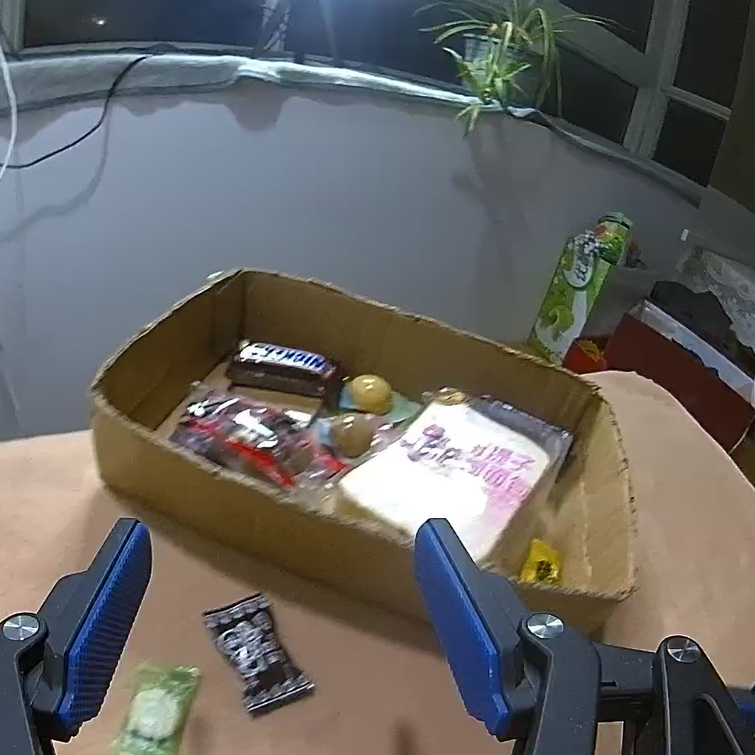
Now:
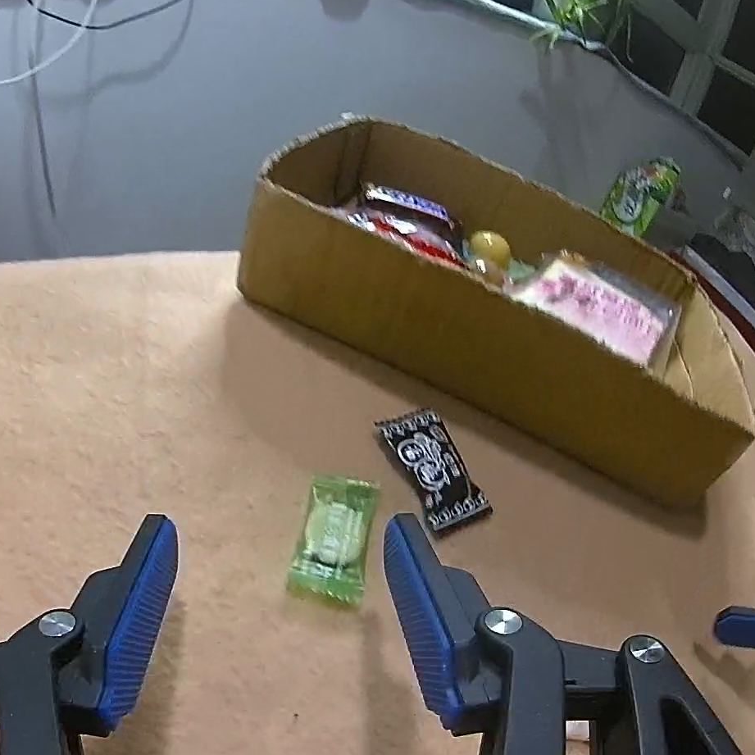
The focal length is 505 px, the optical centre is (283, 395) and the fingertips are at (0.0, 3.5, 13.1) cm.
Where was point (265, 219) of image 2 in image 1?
[101, 429]
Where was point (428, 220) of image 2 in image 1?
[298, 376]
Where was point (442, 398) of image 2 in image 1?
[282, 578]
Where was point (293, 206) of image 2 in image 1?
[116, 425]
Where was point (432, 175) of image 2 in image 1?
[309, 321]
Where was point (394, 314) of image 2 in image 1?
[218, 513]
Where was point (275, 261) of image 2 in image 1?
[117, 463]
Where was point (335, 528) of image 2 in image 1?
[153, 709]
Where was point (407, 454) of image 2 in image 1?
[227, 643]
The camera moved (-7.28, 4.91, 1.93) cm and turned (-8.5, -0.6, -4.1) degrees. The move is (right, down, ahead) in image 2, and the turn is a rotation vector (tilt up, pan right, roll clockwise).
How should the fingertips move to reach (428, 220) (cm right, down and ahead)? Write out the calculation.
In image 1: (298, 376)
Lens distortion: too large to triangulate
Estimated depth ≈ 28.5 cm
Right of the camera ≈ 8.8 cm
Down from the camera ≈ -10.6 cm
Offset = (right, down, depth) − fingertips = (8.8, -10.6, 28.5) − (0.0, 3.5, 13.1) = (8.8, -14.1, 15.4) cm
If I closed now, would that point be between the fingertips? no
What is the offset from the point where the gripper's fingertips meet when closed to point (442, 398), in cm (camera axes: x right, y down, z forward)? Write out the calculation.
In image 1: (282, 578)
Lens distortion: small
Without the rotation = (282, 578) rotated by (8.5, 0.6, 4.1) degrees = (277, 497)
Disparity in x = 277 − 442 = -165 px
Pixels from centre = 277 − 283 = -6 px
Depth = (focal length × move right − pixels from centre × move ahead) / disparity = (505 × (-7.28) − (-6) × 1.93) / (-165) = (-3676.4 − (-11.58)) / (-165) = -3664.82 / (-165) = 22.2 cm
Right of the camera ≈ 7.2 cm
Down from the camera ≈ 0.2 cm
Offset = (right, down, depth) − fingertips = (7.2, 0.2, 22.2) − (0.0, 3.5, 13.1) = (7.2, -3.3, 9.1) cm
If I closed now, would that point be between the fingertips? no
